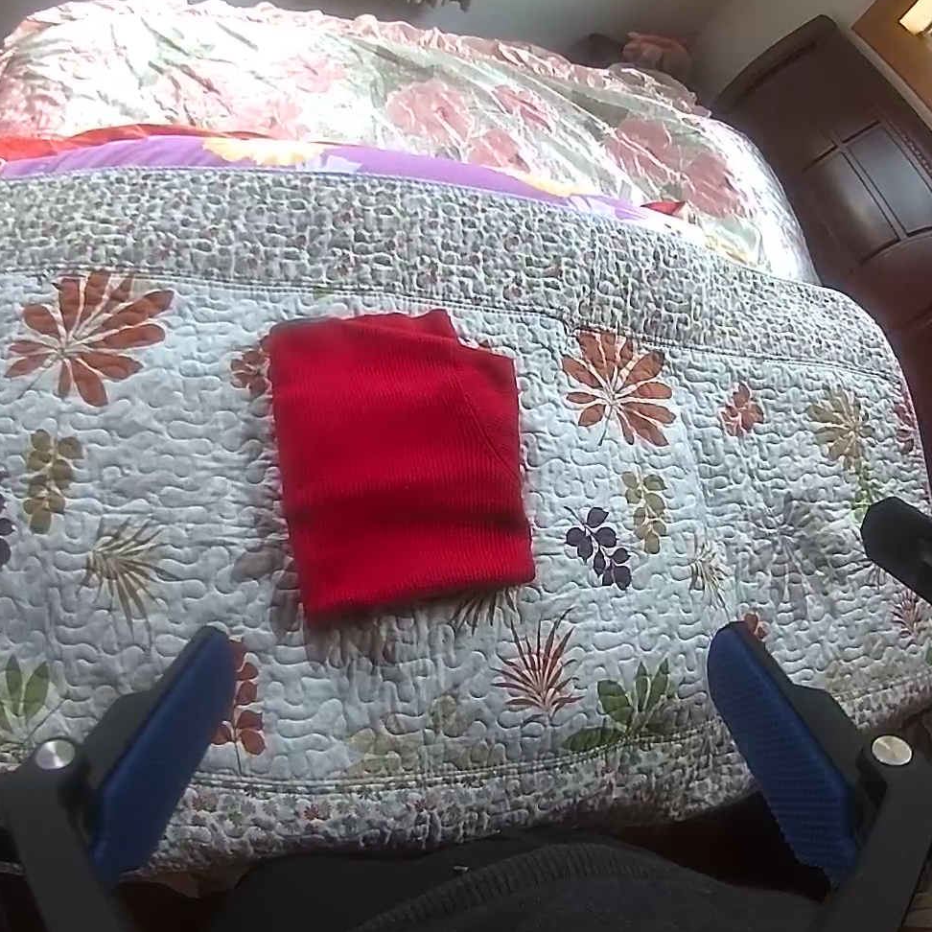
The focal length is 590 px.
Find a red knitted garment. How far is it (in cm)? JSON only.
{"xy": [394, 419], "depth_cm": 55.2}
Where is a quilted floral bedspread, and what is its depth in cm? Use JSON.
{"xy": [27, 479], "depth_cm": 42.0}
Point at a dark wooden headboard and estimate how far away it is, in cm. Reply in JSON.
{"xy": [900, 229], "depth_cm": 106.3}
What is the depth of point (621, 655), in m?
0.55
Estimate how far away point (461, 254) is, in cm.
63.8
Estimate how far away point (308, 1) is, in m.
1.44
